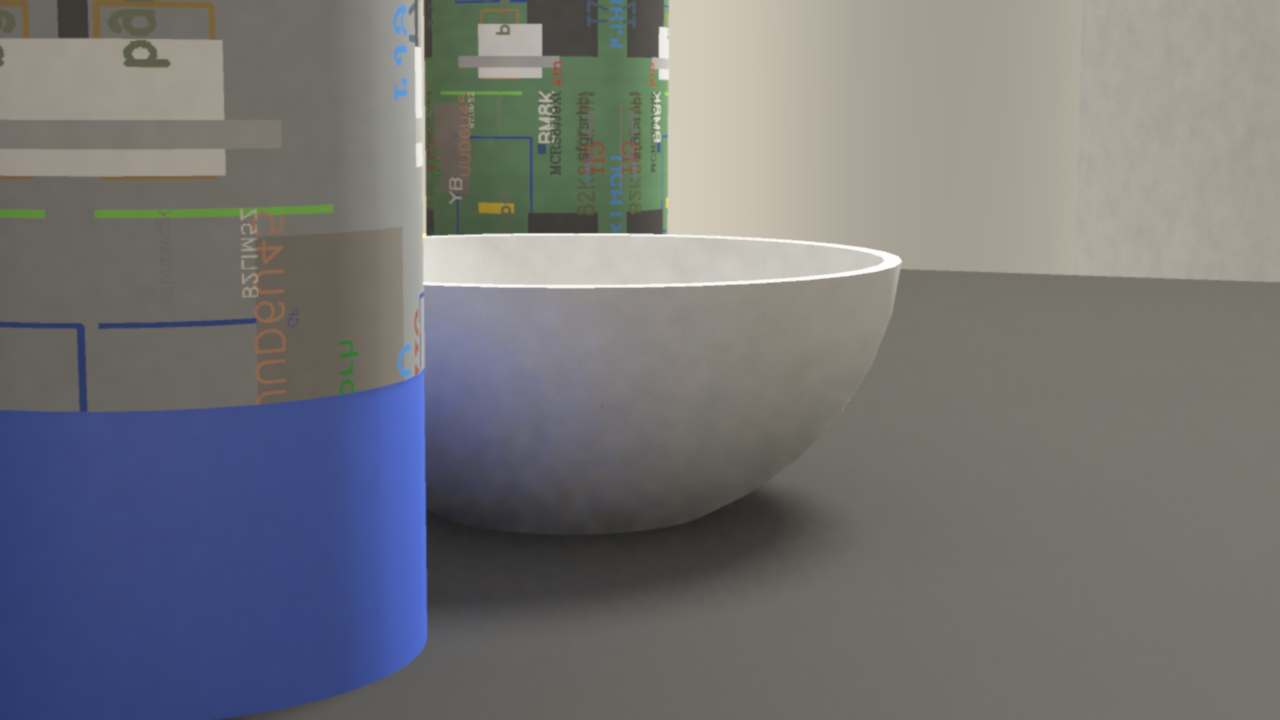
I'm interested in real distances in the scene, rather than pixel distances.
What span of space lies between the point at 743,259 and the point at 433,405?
115mm

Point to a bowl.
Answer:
[634,371]

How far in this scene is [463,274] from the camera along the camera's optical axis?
430 millimetres

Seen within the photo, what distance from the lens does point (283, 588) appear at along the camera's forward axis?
0.253m

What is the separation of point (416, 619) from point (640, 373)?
64 millimetres

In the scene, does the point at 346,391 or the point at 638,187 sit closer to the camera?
the point at 346,391

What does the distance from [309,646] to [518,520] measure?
97 millimetres

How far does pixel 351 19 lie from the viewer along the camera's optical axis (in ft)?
0.829

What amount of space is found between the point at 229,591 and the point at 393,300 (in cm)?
4.5

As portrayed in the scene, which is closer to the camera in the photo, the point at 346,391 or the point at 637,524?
the point at 346,391

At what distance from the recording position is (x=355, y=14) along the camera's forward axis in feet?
0.831

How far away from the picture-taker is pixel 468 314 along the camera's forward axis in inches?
12.56

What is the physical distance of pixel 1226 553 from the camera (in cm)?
34.4

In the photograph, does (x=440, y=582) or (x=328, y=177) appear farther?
(x=440, y=582)

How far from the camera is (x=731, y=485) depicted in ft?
1.155

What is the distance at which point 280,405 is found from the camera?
250 millimetres

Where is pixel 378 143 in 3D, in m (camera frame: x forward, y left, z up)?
(0.259, 0.034, 0.028)

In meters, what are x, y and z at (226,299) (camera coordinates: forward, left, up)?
(0.244, 0.051, 0.007)
